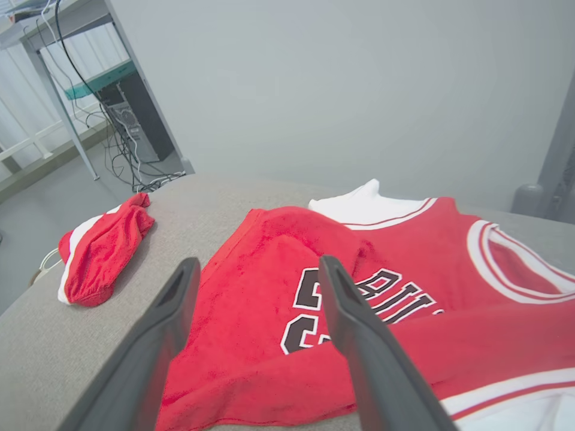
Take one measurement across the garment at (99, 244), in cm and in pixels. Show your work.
True size ≈ 17.2 cm
Endpoints: (64, 303), (124, 203)
Size in the image = √((124 − 64)² + (303 − 203)²) = 117 px
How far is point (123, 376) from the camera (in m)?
0.062
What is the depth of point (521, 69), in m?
0.412
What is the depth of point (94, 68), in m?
2.299
